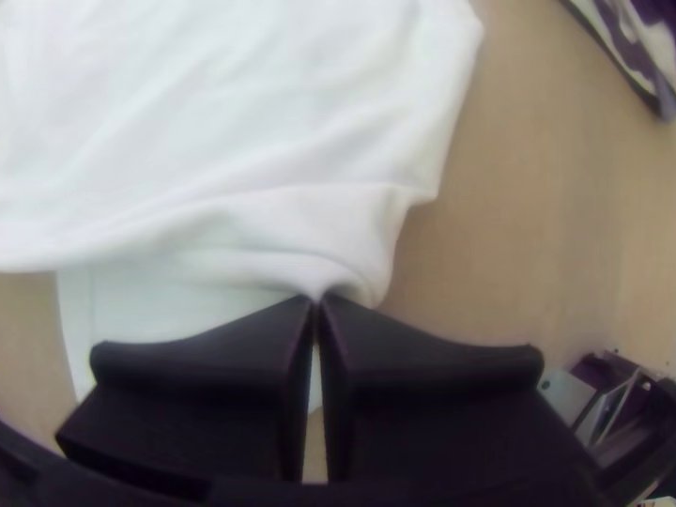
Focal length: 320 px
how far away is the spot at (x=113, y=177) from the camera in this shot
I need it in cm.
Answer: Approx. 15.5 centimeters
distance from camera to the spot at (x=233, y=99) (cm)?
Answer: Approx. 16.1 centimeters
From this vantage point, how far off is the spot at (x=349, y=28) (cm)?
Answer: Approx. 16.1 centimeters
Estimate how far from the lens the spot at (x=161, y=261) is. I need it in cm.
Answer: Approx. 15.6 centimeters
Please compute the straight-line distance between the spot at (x=515, y=222) and the spot at (x=233, y=99). I need it in cm.
Answer: Approx. 18.8 centimeters
what is distance of the spot at (x=284, y=114) to the camera
I need it in cm.
Answer: Approx. 16.3 centimeters
